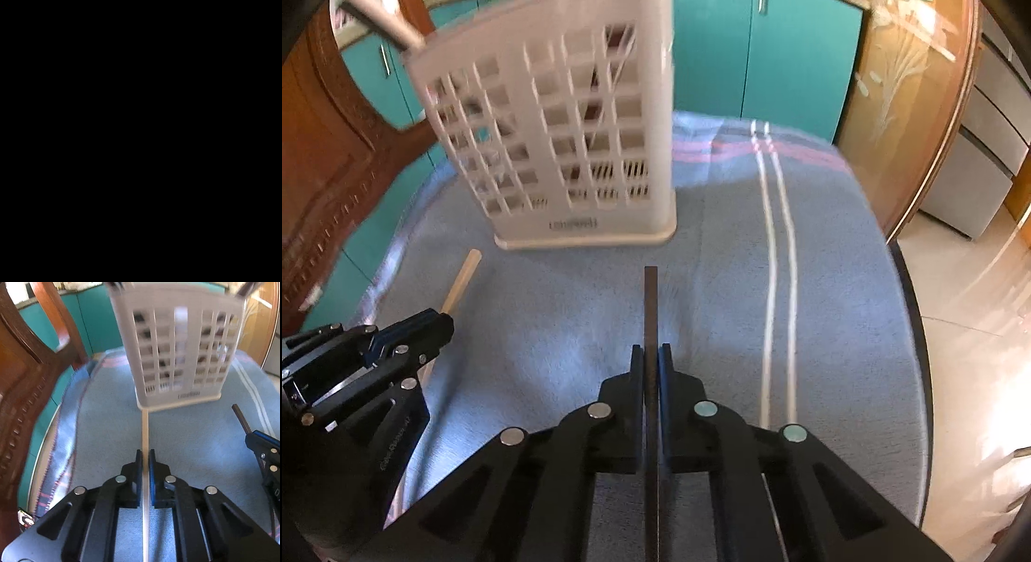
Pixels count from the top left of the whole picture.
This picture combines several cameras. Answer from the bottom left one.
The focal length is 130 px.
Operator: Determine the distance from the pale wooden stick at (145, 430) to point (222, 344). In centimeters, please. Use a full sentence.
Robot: The distance of the pale wooden stick at (145, 430) from point (222, 344) is about 13 cm.
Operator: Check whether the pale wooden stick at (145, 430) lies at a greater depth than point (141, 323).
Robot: yep
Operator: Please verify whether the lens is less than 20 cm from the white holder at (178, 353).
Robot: yep
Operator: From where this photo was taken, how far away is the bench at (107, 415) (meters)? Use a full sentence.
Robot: The camera sees the bench at (107, 415) at a depth of 0.17 m.
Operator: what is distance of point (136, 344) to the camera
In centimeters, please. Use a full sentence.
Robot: The depth of point (136, 344) is 9 cm.
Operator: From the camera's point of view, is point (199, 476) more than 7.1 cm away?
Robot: yep
